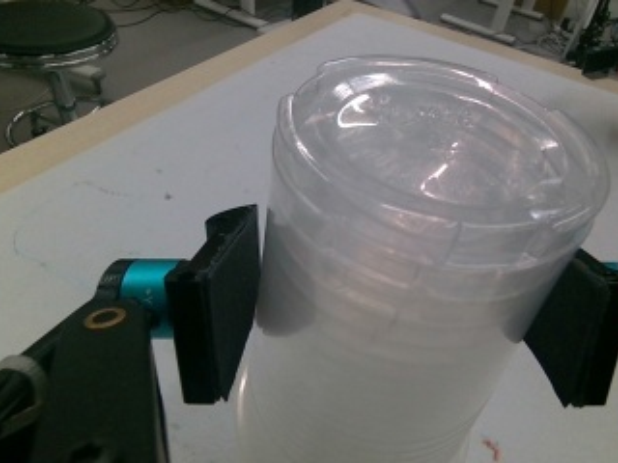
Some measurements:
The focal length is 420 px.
- Depth to the spot at pixel (234,39), please. Round it.
- 212 cm
- In this picture, how far from the camera is the spot at pixel (47,253)? Round it.
- 28 cm
- distance camera the spot at pixel (89,224)
Round it.
- 30 cm
